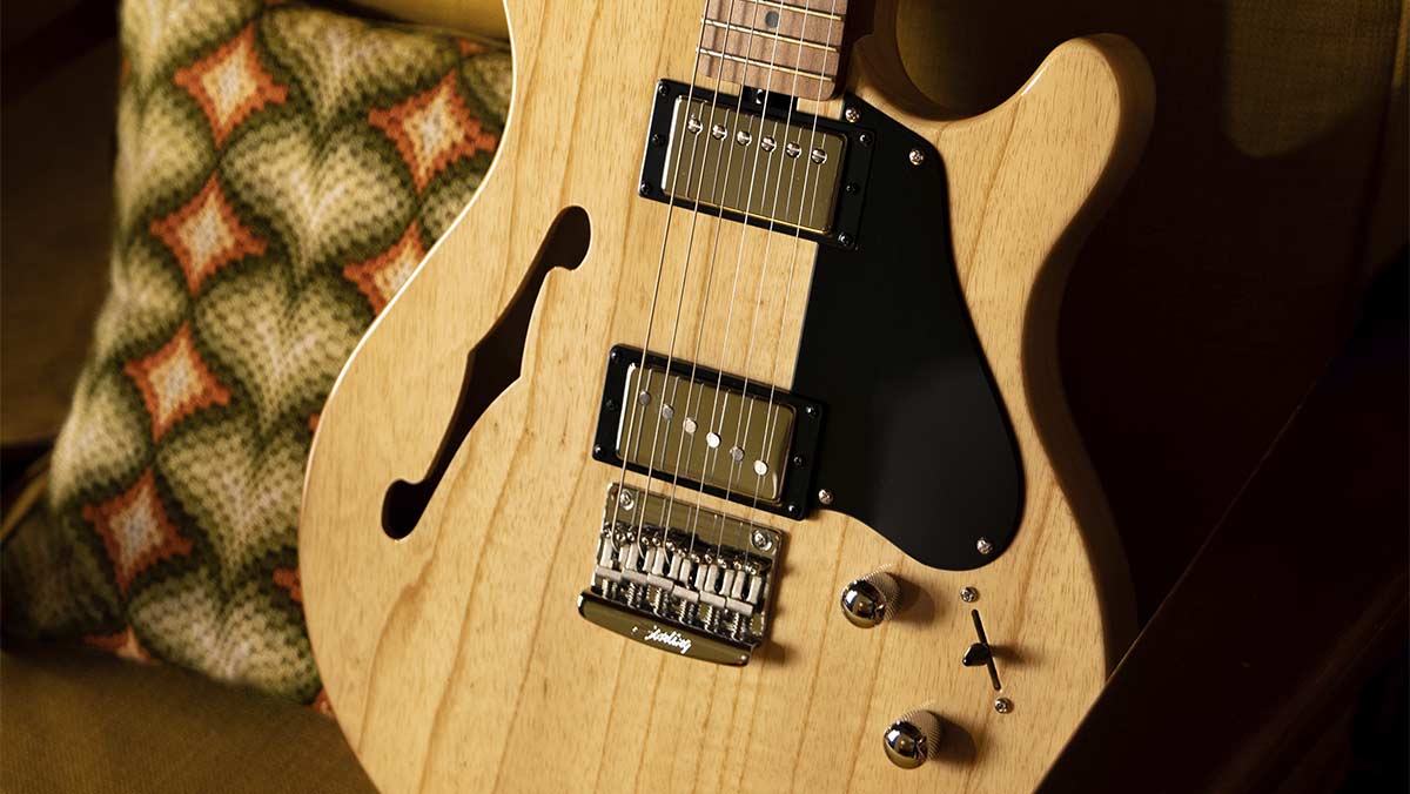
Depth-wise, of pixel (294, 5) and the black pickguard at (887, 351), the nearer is the black pickguard at (887, 351).
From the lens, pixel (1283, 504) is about 0.687 metres away.
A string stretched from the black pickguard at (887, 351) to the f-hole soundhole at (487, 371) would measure 0.187 metres.
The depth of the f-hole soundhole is 0.916 metres.
